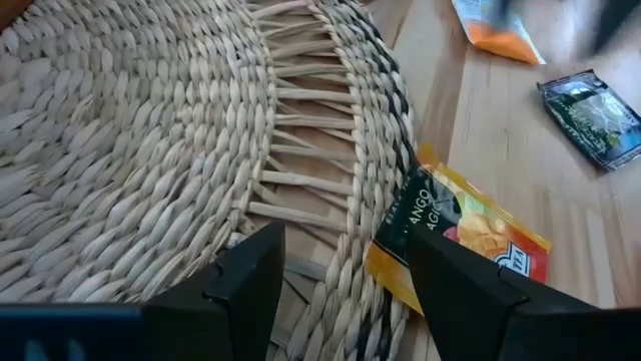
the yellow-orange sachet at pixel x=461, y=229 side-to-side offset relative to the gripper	4.6 cm to the right
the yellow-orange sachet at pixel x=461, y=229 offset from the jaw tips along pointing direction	2.0 cm
